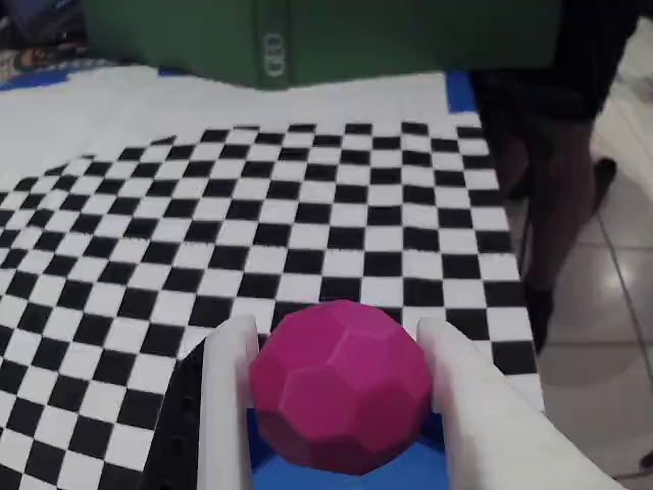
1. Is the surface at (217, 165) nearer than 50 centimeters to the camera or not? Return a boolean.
True
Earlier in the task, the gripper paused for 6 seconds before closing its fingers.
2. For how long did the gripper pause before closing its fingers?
The gripper paused for 6 seconds.
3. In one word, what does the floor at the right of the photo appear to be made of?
Tile
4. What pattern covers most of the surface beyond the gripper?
Black and white checks
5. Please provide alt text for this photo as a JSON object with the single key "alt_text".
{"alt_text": "A faceted magenta object between two white gripper fingers, with a black and white checked surface and a green object behind it."}
